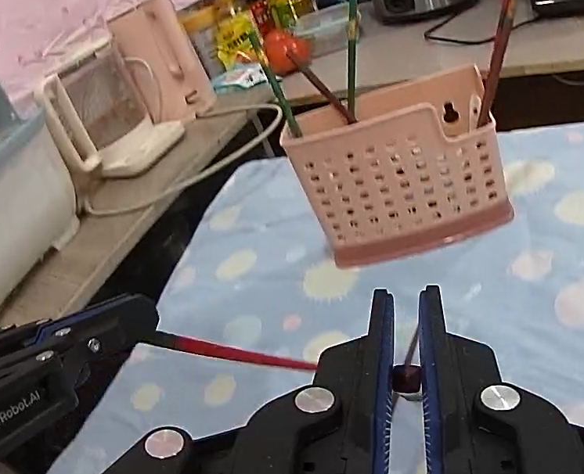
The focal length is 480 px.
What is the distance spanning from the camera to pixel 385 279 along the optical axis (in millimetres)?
453

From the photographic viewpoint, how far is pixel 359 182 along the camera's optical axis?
435 mm

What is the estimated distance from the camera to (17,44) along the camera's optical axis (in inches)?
31.37

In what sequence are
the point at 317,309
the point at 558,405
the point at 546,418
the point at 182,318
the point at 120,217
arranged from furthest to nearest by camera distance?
the point at 120,217 > the point at 182,318 > the point at 317,309 > the point at 558,405 > the point at 546,418

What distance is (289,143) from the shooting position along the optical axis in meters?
0.421

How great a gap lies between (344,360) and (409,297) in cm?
34.3

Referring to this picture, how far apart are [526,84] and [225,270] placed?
1.942 ft

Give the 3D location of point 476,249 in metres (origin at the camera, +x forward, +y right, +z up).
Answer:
(0.430, 0.171, -0.014)

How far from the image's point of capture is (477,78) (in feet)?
1.344

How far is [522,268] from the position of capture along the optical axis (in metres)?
0.386

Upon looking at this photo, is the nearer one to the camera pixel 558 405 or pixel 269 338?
pixel 558 405

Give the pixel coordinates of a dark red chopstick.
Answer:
(405,374)

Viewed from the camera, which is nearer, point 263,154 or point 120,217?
point 120,217

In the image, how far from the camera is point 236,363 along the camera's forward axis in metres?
0.451

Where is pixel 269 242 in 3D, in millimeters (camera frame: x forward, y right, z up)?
(585, -27, -6)

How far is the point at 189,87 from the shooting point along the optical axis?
863 mm

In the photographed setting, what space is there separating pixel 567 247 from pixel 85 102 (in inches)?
28.97
